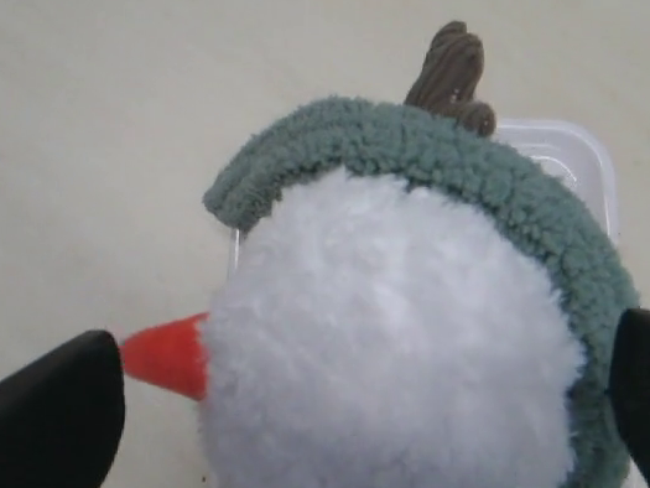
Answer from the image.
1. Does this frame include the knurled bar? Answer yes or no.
No
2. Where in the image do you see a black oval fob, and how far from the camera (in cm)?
I don't see a black oval fob.
